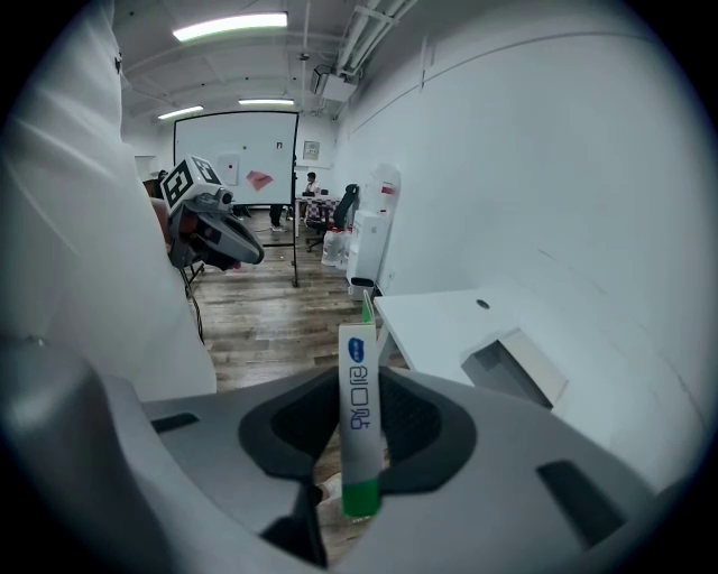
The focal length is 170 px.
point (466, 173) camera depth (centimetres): 74.8
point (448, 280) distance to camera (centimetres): 95.1
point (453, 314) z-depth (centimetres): 55.4
